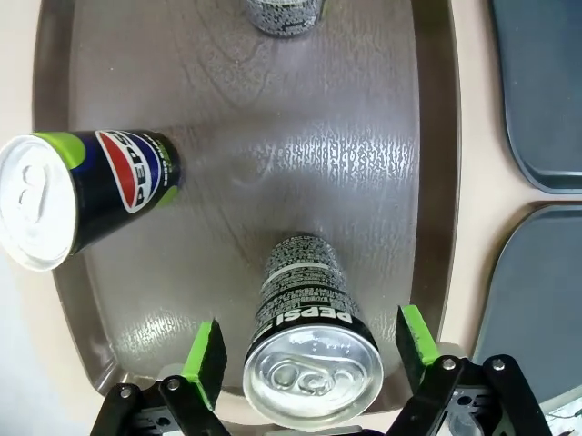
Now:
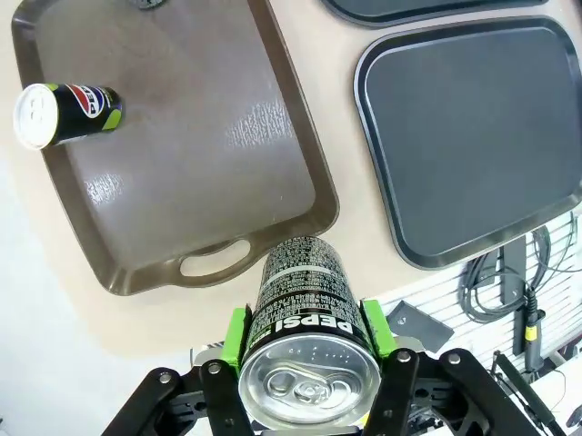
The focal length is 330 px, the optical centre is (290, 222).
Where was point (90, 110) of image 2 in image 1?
[136, 200]
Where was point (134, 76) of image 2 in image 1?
[212, 134]
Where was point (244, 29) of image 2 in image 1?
[401, 133]
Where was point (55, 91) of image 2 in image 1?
[75, 170]
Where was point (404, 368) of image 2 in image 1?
on the gripper
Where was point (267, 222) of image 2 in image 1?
hidden
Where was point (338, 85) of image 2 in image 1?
[475, 248]
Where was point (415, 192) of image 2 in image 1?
hidden
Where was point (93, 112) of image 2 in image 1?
[139, 202]
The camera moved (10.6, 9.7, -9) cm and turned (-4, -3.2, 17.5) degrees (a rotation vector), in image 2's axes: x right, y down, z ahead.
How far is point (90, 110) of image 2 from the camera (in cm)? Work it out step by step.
In image 1: (136, 200)
Lens distortion: too large to triangulate
Depth by eye ≈ 23.6 cm
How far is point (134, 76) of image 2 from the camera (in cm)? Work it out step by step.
In image 1: (212, 134)
Lens distortion: too large to triangulate
Depth by eye ≈ 29.3 cm
